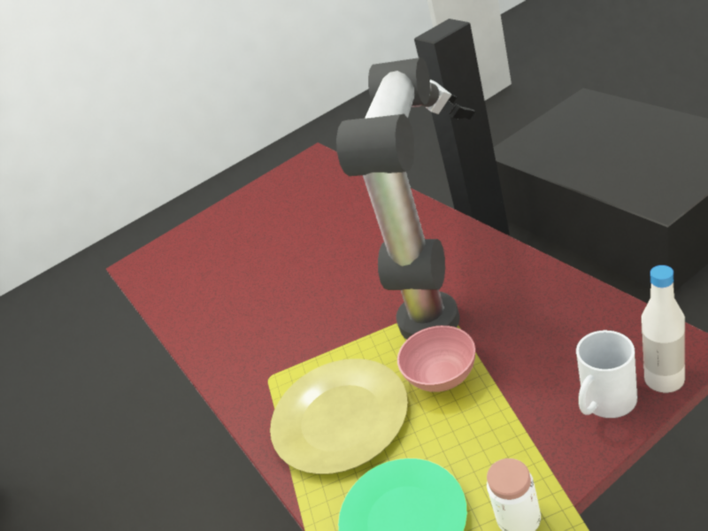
Operator: which of the bowl at (437, 357) and the bottle at (663, 334) does the camera see from farther away
Robot: bowl
Operator: If I'm looking through this camera, how far away is the mug at (606, 384) in cm?
Robot: 107.9
Operator: Which one is more in the foreground, the jar at (513, 496) or the point at (438, 294)?
Robot: jar at (513, 496)
Operator: What distance is the point at (489, 453) from the camera at in cm?
Robot: 113.8
